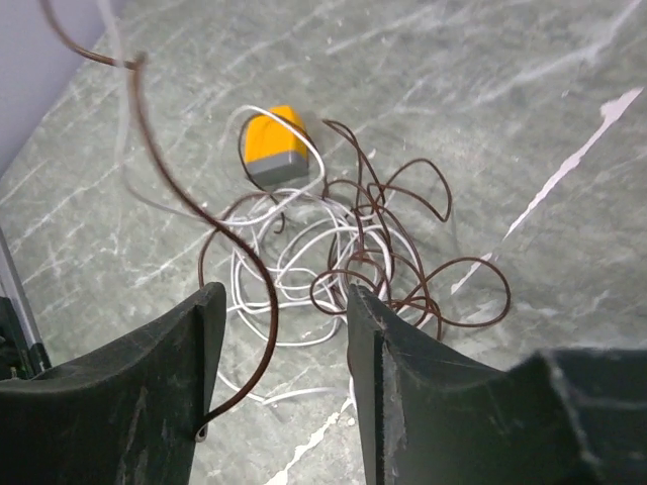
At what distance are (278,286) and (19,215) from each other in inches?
14.74

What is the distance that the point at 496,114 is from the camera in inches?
10.41

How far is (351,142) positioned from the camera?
0.305 metres

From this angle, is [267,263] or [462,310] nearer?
[462,310]

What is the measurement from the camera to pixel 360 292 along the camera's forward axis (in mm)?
130

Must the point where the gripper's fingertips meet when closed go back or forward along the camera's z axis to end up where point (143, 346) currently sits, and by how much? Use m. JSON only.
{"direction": "back", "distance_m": 0.061}

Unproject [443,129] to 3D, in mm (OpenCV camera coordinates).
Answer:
(75, -70, 277)

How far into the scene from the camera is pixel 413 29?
1.007ft

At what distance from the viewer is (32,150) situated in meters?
0.510

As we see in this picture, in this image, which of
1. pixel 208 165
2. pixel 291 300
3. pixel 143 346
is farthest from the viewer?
pixel 208 165

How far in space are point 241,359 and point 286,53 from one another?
244 mm

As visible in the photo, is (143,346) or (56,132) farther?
(56,132)

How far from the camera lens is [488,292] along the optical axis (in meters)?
0.240

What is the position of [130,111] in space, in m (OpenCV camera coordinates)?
(-0.197, -0.134, 0.437)

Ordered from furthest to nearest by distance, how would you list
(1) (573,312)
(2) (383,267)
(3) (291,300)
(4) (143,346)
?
(3) (291,300) > (2) (383,267) > (1) (573,312) > (4) (143,346)

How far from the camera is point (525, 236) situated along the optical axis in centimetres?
23.9

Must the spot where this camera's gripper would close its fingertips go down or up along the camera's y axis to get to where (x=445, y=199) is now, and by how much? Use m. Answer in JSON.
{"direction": "up", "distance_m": 0.044}

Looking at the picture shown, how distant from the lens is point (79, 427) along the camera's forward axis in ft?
0.172

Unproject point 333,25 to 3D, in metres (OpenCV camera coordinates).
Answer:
(0.007, -0.170, 0.343)

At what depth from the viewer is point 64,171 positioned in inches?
18.32

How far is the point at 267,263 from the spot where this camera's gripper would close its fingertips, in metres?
0.163

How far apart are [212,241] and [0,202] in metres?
0.359

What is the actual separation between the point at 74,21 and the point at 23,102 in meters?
0.116

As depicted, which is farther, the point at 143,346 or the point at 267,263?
the point at 267,263

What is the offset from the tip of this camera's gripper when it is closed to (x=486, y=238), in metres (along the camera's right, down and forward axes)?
(0.103, -0.020, 0.099)

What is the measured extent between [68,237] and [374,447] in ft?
1.416

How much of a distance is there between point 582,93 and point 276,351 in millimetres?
235
